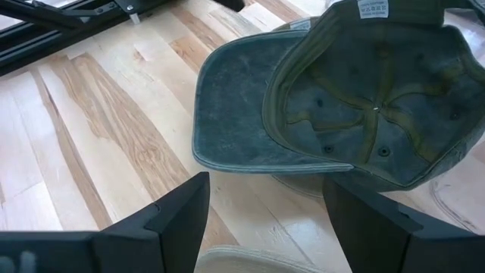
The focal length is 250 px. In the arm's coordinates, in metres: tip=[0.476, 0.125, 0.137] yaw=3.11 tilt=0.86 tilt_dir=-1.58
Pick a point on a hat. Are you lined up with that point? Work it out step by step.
Hat: pixel (347, 98)
Going straight down, the gripper lands at: (258, 231)
Gap right in the image ≈ 0.113 m
Gap up in the image ≈ 0.153 m
Image right, in the arm's axes = (cos(yaw), sin(yaw)) = (cos(3.11), sin(3.11)) = (-1.000, 0.032)
Image up, in the arm's axes = (-sin(yaw), cos(yaw)) = (-0.032, -1.000)
Move = gap right × image right + gap up × image up = 0.113 × (-1.000, 0.032) + 0.153 × (-0.032, -1.000) = (-0.118, -0.149) m
Goal = tip + move = (0.476, 0.125) + (-0.118, -0.149) = (0.358, -0.024) m
Length of the move = √((-0.118)² + (-0.149)²) = 0.190 m
Lined up (within 0.02 m)? 0.190 ≥ 0.02, so no
